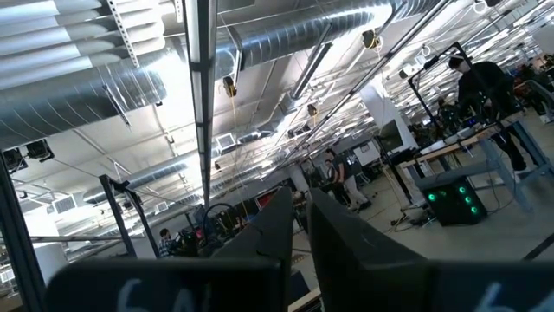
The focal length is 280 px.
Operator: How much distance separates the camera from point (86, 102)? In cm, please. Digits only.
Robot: 207.3
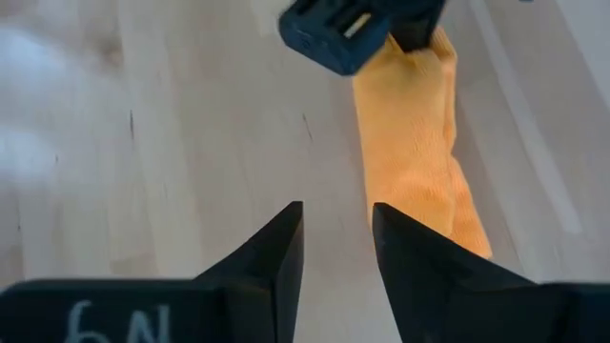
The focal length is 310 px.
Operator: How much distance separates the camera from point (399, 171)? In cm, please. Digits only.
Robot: 21.5
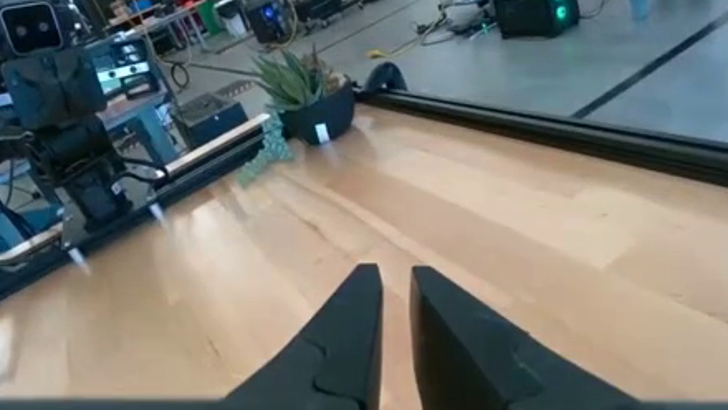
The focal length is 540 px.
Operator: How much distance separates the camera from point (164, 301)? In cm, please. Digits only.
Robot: 47.5
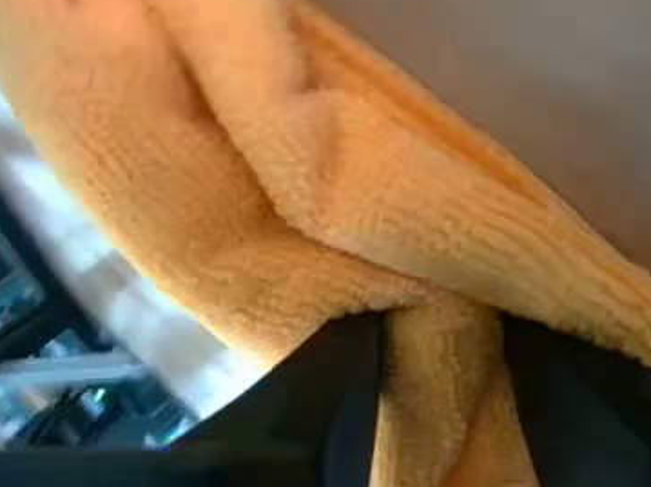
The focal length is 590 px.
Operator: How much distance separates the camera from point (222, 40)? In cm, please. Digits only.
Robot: 10.3
